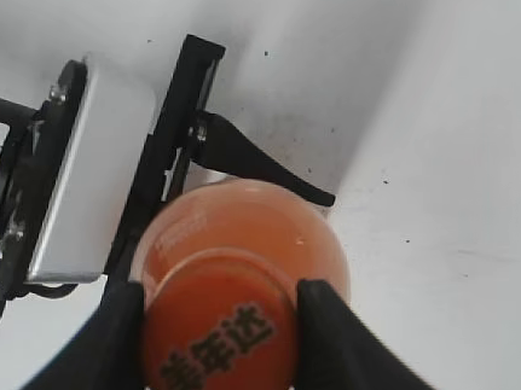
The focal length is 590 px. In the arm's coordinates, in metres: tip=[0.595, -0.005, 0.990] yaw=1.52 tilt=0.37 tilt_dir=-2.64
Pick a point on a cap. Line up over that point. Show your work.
Cap: pixel (216, 354)
Where the gripper would land: (223, 326)
Offset right in the image ≈ 0.001 m
Offset up in the image ≈ -0.001 m
Image right, in the arm's axes = (cos(yaw), sin(yaw)) = (cos(1.52), sin(1.52)) = (0.051, 0.999)
Image up, in the arm's axes = (-sin(yaw), cos(yaw)) = (-0.999, 0.051)
Move = offset right × image right + offset up × image up = 0.001 × (0.051, 0.999) + (-0.001) × (-0.999, 0.051) = (0.001, 0.001) m
Goal = tip + move = (0.595, -0.005) + (0.001, 0.001) = (0.596, -0.004) m
Distance to move = √(0.001² + 0.001²) = 0.001 m
Lined up already (within 0.02 m)? 0.001 < 0.02, so yes
